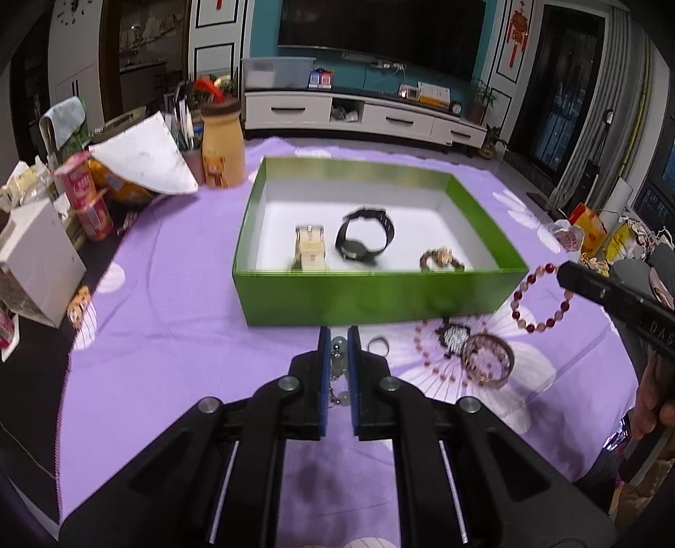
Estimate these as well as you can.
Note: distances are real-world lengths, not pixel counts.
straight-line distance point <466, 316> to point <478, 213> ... 137 millimeters
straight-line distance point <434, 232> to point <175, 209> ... 382 millimeters
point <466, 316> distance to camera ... 258 millimeters
